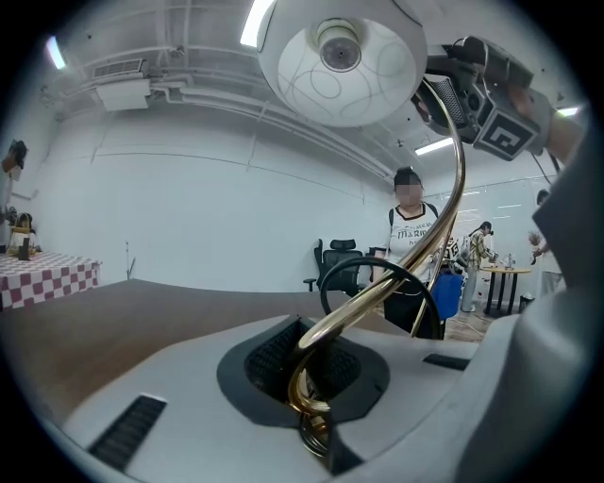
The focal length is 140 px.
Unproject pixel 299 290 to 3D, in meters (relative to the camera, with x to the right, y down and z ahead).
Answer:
(-0.032, 0.713, 2.018)

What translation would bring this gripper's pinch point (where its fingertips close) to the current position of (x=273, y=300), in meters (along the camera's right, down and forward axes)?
(-0.122, 0.182, 0.428)

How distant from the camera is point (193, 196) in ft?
4.532

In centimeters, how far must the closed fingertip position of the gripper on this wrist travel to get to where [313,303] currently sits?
46.8

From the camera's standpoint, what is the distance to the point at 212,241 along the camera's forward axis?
149.6cm

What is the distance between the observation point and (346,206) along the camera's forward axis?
2.506 metres

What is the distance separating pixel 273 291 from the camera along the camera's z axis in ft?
6.011

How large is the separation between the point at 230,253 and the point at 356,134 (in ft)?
10.049

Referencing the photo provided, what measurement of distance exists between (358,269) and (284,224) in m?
1.099

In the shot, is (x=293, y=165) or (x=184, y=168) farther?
(x=293, y=165)

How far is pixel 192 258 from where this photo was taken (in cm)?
138.8

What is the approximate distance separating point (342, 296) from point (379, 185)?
135.35 inches

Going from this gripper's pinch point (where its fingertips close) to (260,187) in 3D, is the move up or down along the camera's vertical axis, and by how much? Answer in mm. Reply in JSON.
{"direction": "up", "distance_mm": 769}

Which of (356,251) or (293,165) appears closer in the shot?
(356,251)

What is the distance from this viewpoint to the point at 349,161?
2601mm

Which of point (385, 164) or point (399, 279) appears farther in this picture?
point (385, 164)

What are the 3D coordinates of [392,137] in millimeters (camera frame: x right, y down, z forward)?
(1834, -2125, 2223)

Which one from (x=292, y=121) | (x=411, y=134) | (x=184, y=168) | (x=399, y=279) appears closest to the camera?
(x=399, y=279)

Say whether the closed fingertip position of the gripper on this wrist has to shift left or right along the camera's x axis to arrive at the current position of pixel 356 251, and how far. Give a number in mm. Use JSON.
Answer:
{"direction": "right", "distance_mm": 633}

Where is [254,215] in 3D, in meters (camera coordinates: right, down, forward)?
(-0.599, -0.328, 1.729)

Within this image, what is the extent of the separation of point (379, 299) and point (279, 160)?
220.6 cm

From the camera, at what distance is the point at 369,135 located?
2181 millimetres

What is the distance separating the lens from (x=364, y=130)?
2.121m

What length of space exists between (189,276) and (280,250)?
46.29 inches

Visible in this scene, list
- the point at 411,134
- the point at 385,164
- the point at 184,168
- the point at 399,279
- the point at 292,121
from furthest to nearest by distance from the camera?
the point at 385,164 > the point at 411,134 > the point at 292,121 > the point at 184,168 > the point at 399,279

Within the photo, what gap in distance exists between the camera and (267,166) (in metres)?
1.807

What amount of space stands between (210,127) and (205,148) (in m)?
0.352
